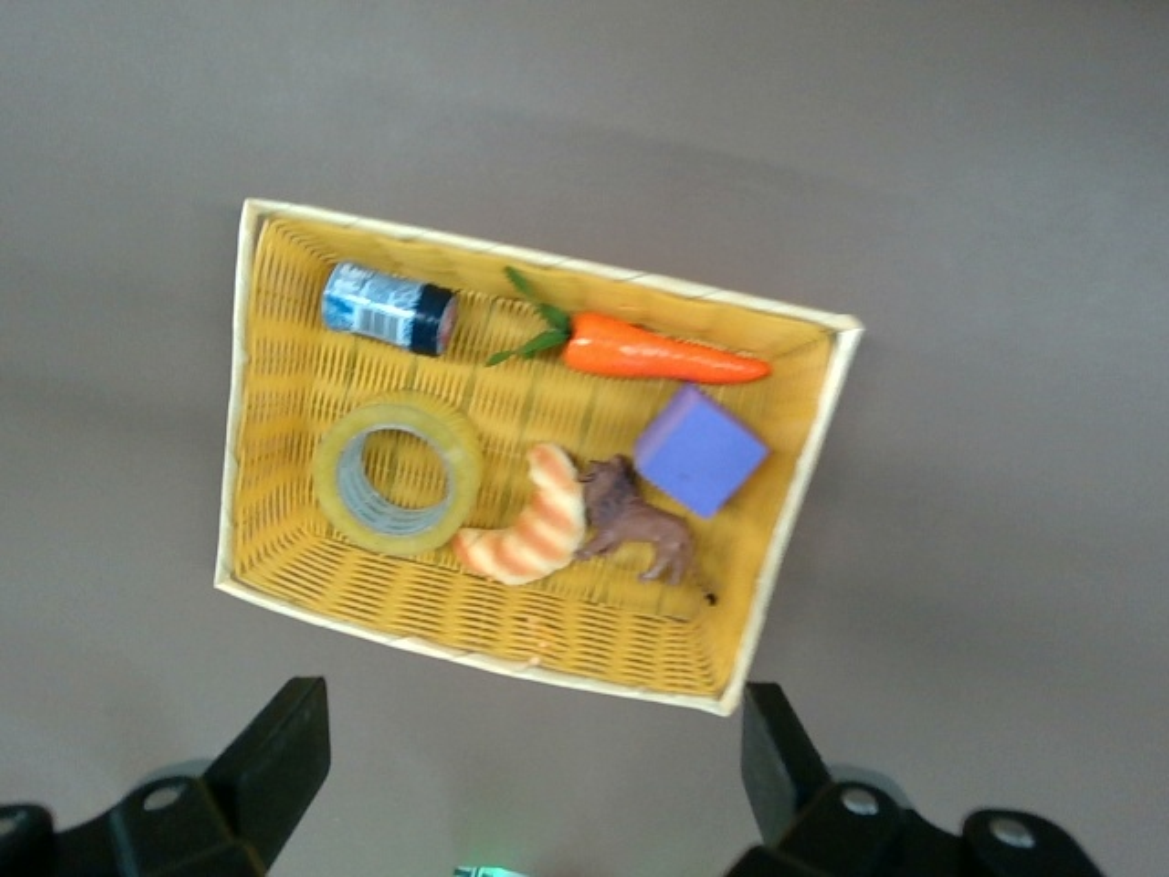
Q: Suppose the camera were aimed squarely at the carrot located at 603,346. Which way, right or left, should it pan to center the tape located at 388,528?
A: left
Q: To crop the tape located at 388,528 out of this picture while leaving the carrot located at 603,346 in, which edge, left or right, should the crop come from?
A: left
